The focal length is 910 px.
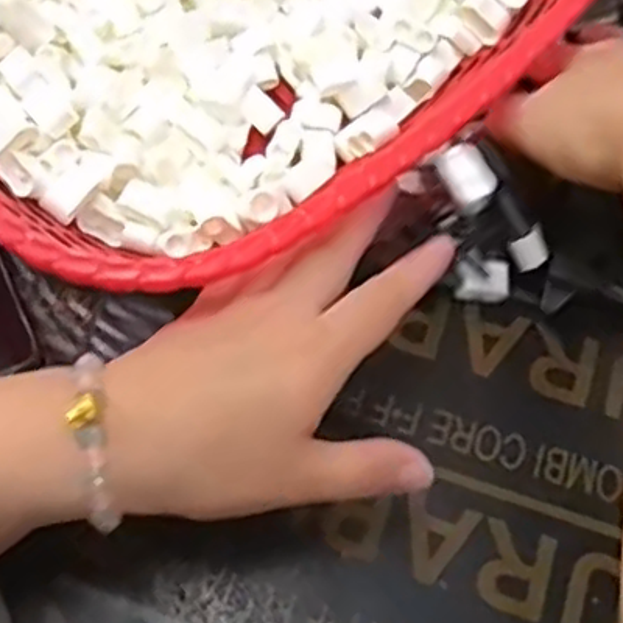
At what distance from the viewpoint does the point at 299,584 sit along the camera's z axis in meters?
0.385

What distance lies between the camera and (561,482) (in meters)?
0.407

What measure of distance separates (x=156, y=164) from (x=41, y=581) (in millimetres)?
197

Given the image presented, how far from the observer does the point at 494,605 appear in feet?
1.262

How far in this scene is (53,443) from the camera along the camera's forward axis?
11.94 inches

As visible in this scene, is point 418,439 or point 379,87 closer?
point 418,439

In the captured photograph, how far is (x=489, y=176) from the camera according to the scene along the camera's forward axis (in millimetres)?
381

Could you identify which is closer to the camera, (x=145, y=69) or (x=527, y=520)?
(x=527, y=520)

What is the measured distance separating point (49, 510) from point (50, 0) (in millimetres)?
270

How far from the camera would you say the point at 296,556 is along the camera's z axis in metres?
0.390

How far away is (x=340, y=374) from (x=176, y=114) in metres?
0.177

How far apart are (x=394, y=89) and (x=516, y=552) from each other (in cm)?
23.5

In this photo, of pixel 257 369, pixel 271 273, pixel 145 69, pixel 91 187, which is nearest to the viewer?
pixel 257 369

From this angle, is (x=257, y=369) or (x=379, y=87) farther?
(x=379, y=87)

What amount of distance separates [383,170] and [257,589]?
18.2 cm

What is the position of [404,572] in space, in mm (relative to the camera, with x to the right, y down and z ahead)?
(39, 110, 390)

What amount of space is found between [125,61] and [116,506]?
0.795 feet

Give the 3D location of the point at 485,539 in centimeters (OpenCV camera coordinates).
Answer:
(7.4, 9.7, 39.6)

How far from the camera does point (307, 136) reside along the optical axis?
1.495ft

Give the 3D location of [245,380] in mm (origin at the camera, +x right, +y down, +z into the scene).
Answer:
(-24, 25, 330)

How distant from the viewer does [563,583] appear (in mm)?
390

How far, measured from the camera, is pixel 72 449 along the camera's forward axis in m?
0.304

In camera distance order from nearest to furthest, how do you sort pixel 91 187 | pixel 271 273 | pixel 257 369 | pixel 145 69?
pixel 257 369, pixel 271 273, pixel 91 187, pixel 145 69
